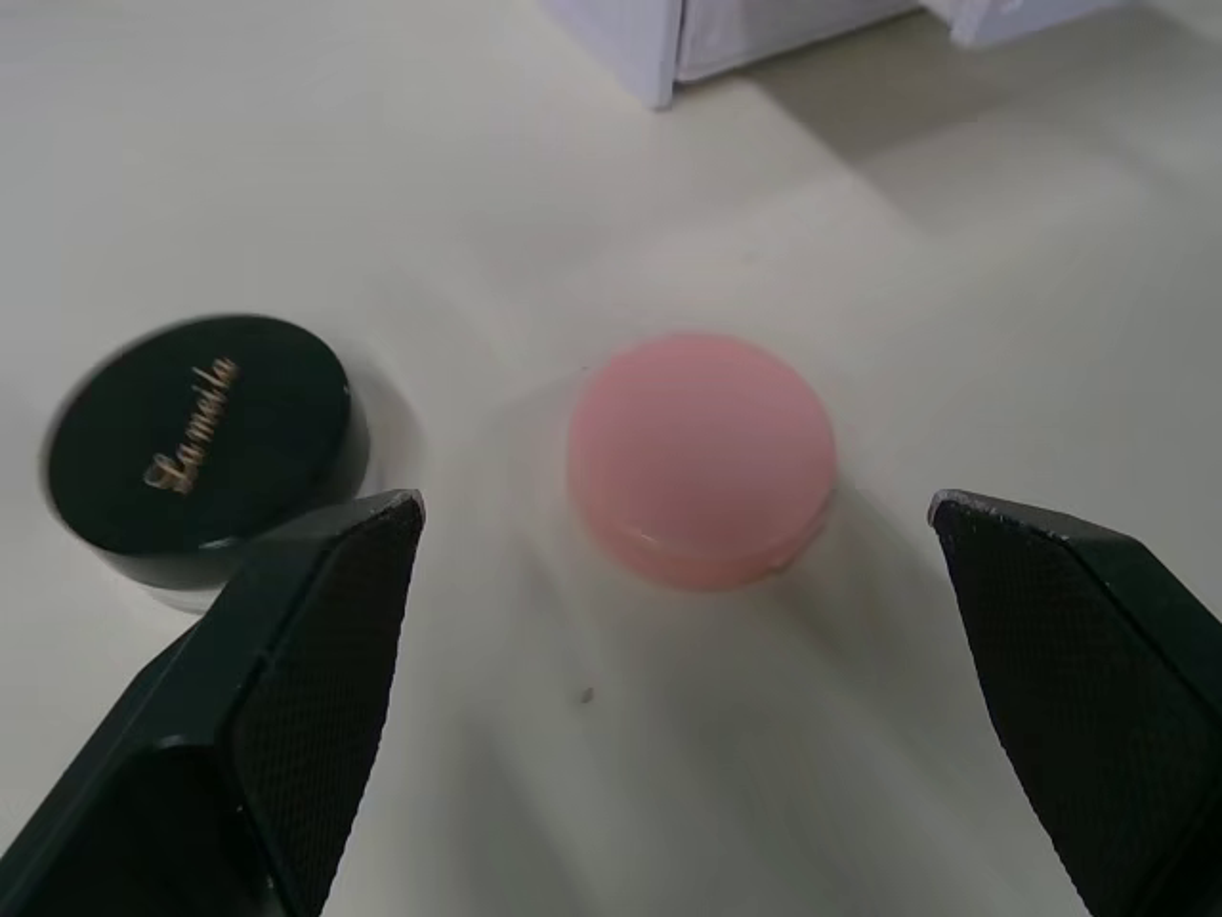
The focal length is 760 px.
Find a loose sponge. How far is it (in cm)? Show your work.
Pixel: (701, 461)
Edge pixels: (568, 462), (835, 462)
Size in pixels = 835 - 568 = 267 px
Actual size ~ 5.4 cm
Depth = focal length * actual size / size in pixels = 760 * 5.4 / 267 = 15.4 cm
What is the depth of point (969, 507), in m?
0.093
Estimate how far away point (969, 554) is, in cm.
9.2
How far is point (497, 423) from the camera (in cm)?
17.2
